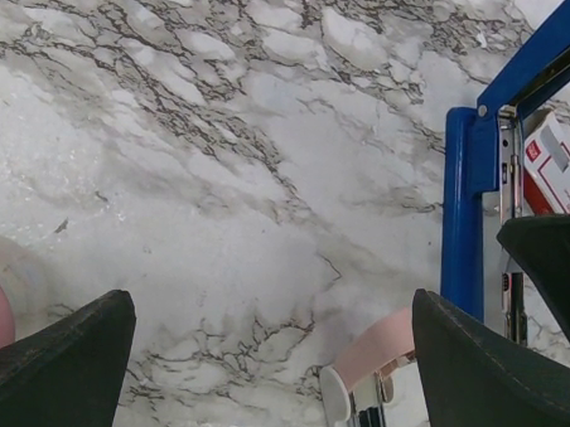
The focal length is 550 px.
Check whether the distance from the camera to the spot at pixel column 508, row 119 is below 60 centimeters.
yes
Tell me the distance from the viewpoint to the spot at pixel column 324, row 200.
roughly 26.5 centimeters
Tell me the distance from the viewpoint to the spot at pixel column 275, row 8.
roughly 26.0 centimeters
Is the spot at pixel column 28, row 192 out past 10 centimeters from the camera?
yes
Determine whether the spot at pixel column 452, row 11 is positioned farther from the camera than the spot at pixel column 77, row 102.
yes
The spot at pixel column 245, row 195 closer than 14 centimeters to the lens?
no
